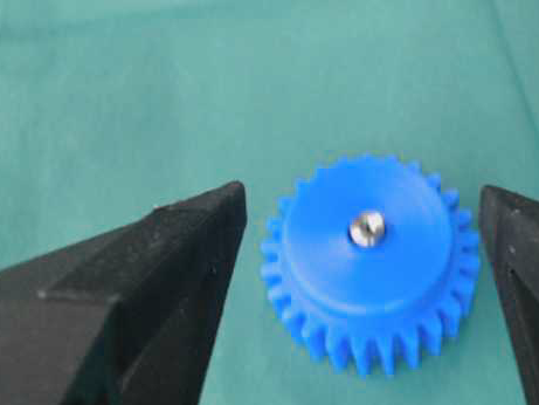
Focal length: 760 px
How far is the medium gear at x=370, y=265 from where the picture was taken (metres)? 0.256
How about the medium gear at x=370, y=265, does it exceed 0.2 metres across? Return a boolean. false
